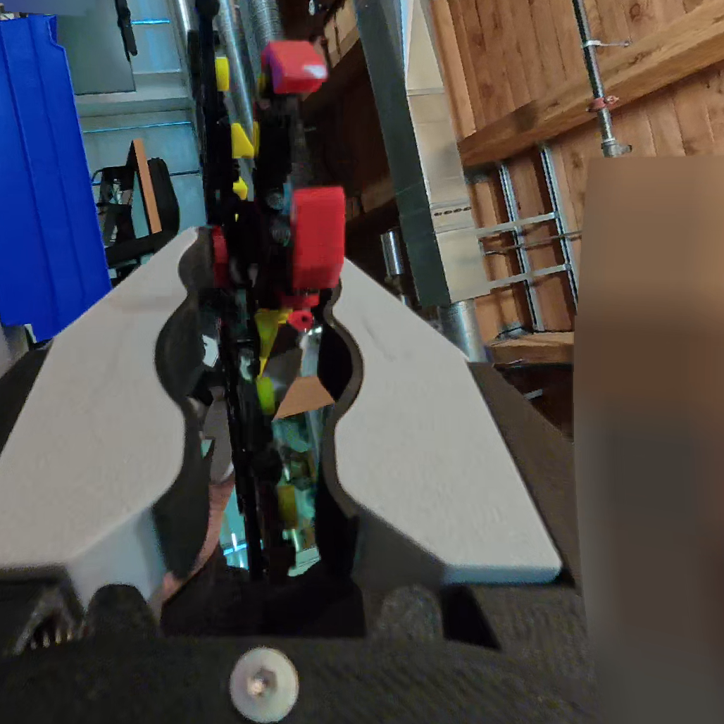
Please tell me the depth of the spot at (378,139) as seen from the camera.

The camera is 4544 millimeters from the spot at (378,139).

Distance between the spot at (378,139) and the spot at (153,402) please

Looks like 4835 millimeters.

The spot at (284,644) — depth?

56 millimeters from the camera.

